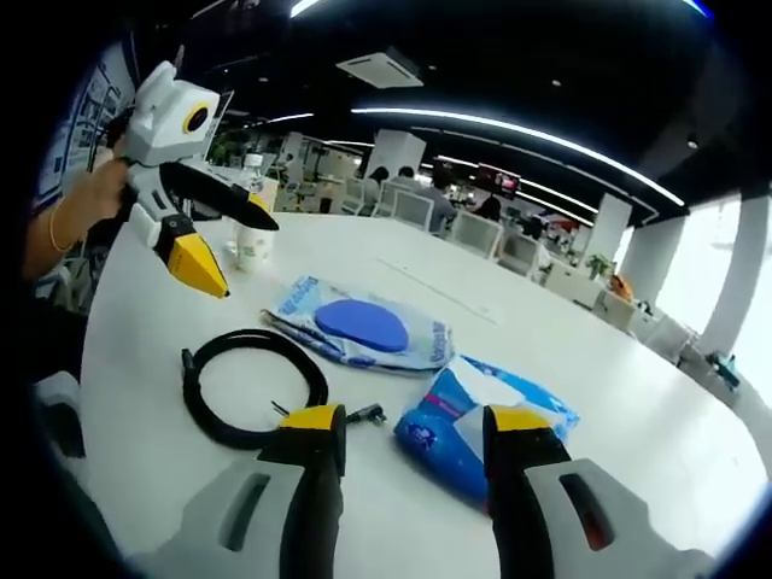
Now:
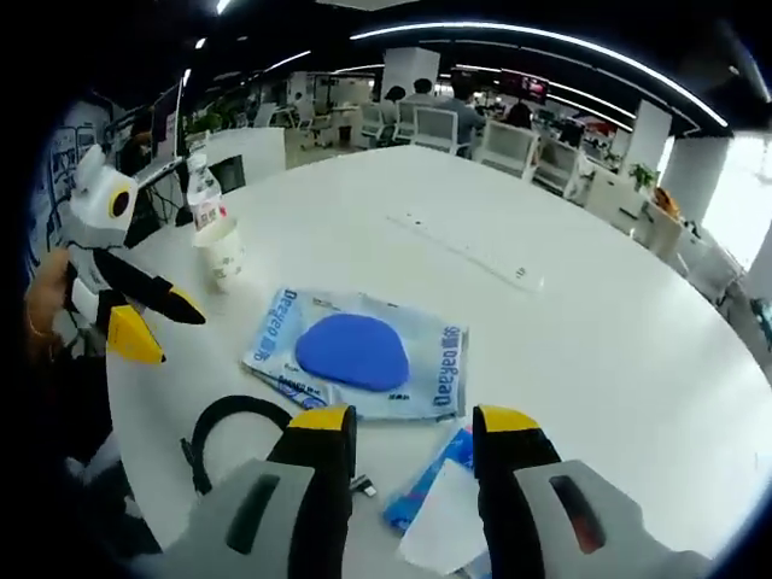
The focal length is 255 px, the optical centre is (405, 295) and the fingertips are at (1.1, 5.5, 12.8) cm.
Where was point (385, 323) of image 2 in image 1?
[390, 311]
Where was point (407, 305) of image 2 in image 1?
[406, 304]
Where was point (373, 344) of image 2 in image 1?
[380, 321]
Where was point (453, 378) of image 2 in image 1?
[445, 345]
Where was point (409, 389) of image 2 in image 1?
[409, 352]
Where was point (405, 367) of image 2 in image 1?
[406, 339]
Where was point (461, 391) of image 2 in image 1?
[452, 352]
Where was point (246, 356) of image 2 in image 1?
[272, 308]
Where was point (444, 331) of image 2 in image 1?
[434, 323]
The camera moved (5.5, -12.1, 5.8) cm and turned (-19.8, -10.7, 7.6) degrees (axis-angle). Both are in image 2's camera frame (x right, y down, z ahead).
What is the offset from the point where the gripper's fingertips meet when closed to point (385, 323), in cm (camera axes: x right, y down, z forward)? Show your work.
In image 1: (390, 311)
Lens distortion: small
With the camera's turn undone = (390, 311) rotated by (19.8, 10.7, -7.6) degrees = (435, 219)
Shift in y = 219 - 323 = -104 px
Pixels from centre = 219 - 295 = -76 px
Depth = (focal length · move down - pixels from centre · move ahead) / shift = (255 · (-12.1) - (-76) · 5.8) / (-104) = (-3085.5 - (-440.8)) / (-104) = -2644.7 / (-104) = 25.4 cm
Right of the camera = (x - centre x) · depth / focal length = (385 - 405) · 25.4 / 255 = -2.0 cm
Down from the camera = (y - centre y) · depth / focal length = (323 - 295) · 25.4 / 255 = 2.8 cm
Offset = (right, down, depth) - fingertips = (-2.0, 2.8, 25.4) - (1.1, 5.5, 12.8) = (-3.1, -2.7, 12.6) cm
Between the fingers? no
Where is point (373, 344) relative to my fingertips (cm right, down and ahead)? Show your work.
In image 1: (380, 321)
Lens distortion: small
With the camera's turn undone = (380, 321) rotated by (19.8, 10.7, -7.6) degrees = (426, 231)
Shift in y = 231 - 344 = -113 px
Pixels from centre = 231 - 295 = -64 px
Depth = (focal length · move down - pixels from centre · move ahead) / shift = (255 · (-12.1) - (-64) · 5.8) / (-113) = (-3085.5 - (-371.2)) / (-113) = -2714.3 / (-113) = 24.0 cm
Right of the camera = (x - centre x) · depth / focal length = (373 - 405) · 24.0 / 255 = -3.0 cm
Down from the camera = (y - centre y) · depth / focal length = (344 - 295) · 24.0 / 255 = 4.6 cm
Offset = (right, down, depth) - fingertips = (-3.0, 4.6, 24.0) - (1.1, 5.5, 12.8) = (-4.1, -0.9, 11.2) cm
Between the fingers? no
